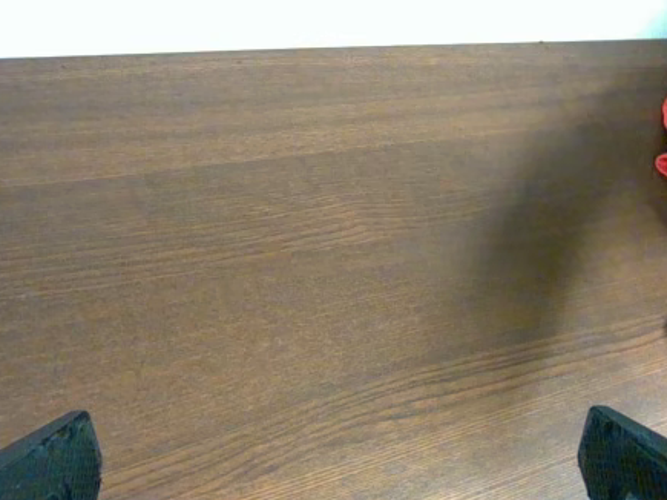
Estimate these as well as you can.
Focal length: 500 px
Question: Along the viewing direction, how far away is point (40,137)?
Answer: approximately 17.5 in

Question: distance camera point (660,459)
Answer: approximately 2.8 in

Question: Say whether point (400,220) sits closer to the lens than point (558,474) does.
Answer: nope

Question: What's the distance from my viewpoint to point (215,115)?
Answer: approximately 19.7 in

Question: Camera distance of point (353,269)?
Answer: approximately 18.0 in

Question: Point (382,332) is how far from the camera?
Answer: approximately 17.1 in

Question: Kindly provide the distance between point (400,220) and point (558,474).
Answer: approximately 10.4 in

